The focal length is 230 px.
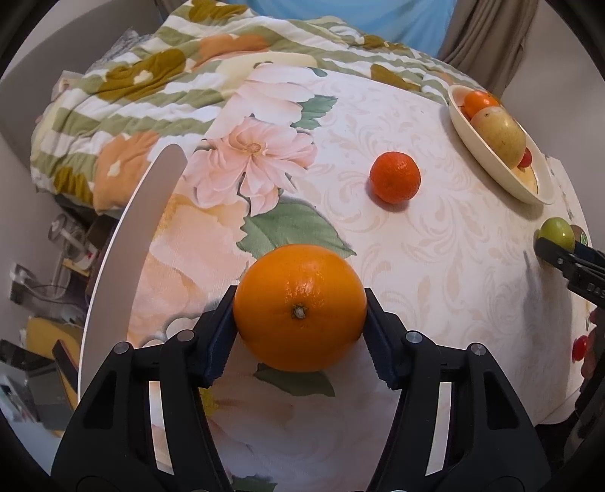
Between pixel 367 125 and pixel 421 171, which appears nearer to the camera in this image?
pixel 421 171

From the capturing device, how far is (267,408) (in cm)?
9.8

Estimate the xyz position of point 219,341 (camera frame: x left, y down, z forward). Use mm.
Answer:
(30, 41, 76)

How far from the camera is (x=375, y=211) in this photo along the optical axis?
155 millimetres

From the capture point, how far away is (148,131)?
1.466 feet

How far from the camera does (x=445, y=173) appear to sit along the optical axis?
180mm

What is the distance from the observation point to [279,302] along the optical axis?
7.9cm

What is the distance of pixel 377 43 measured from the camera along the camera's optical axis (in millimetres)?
752

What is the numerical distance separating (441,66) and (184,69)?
1.142 m

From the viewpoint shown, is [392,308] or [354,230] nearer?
[392,308]

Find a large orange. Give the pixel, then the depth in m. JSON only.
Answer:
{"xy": [299, 288], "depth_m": 0.081}

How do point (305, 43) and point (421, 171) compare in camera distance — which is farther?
point (305, 43)

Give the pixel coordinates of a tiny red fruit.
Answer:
(579, 348)

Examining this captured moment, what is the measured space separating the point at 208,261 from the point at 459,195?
0.678ft

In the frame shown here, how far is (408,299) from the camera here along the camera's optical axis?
0.130m

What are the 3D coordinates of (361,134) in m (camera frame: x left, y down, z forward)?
(-0.054, -0.086, 0.190)

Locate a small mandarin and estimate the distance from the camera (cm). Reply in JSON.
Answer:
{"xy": [395, 182], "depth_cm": 13.9}

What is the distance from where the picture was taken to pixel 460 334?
4.71 inches

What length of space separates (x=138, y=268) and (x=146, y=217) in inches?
1.26

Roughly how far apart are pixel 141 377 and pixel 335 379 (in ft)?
0.317
